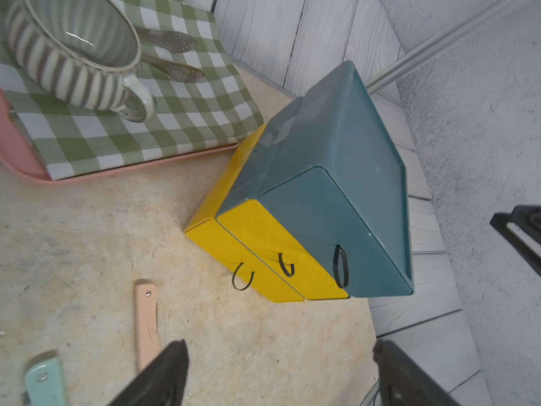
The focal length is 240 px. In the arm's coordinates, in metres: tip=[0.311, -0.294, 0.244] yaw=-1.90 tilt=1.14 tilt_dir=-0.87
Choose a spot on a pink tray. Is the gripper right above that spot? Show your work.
Pink tray: pixel (2, 139)
Spot straight below the gripper: (99, 336)
Error right in the image ≈ -0.114 m
Error up in the image ≈ 0.148 m
Image right, in the arm's axes = (cos(yaw), sin(yaw)) = (cos(-1.90), sin(-1.90)) = (-0.323, -0.946)
Image up, in the arm's axes = (-sin(yaw), cos(yaw)) = (0.946, -0.323)
Move = error right × image right + error up × image up = -0.114 × (-0.323, -0.946) + 0.148 × (0.946, -0.323) = (0.177, 0.060) m
Goal = tip + move = (0.311, -0.294) + (0.177, 0.060) = (0.488, -0.234) m
Length of the move = √(0.177² + 0.060²) = 0.187 m
Lined up (within 0.02 m)? 0.187 ≥ 0.02, so no
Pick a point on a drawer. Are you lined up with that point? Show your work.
Drawer: pixel (246, 220)
Spot straight below the gripper: (99, 336)
Error right in the image ≈ 0.076 m
Error up in the image ≈ 0.103 m
Image right, in the arm's axes = (cos(yaw), sin(yaw)) = (cos(-1.90), sin(-1.90)) = (-0.323, -0.946)
Image up, in the arm's axes = (-sin(yaw), cos(yaw)) = (0.946, -0.323)
Move = error right × image right + error up × image up = 0.076 × (-0.323, -0.946) + 0.103 × (0.946, -0.323) = (0.073, -0.105) m
Goal = tip + move = (0.311, -0.294) + (0.073, -0.105) = (0.384, -0.399) m
Length of the move = √(0.073² + (-0.105)²) = 0.128 m
Lined up (within 0.02 m)? 0.128 ≥ 0.02, so no
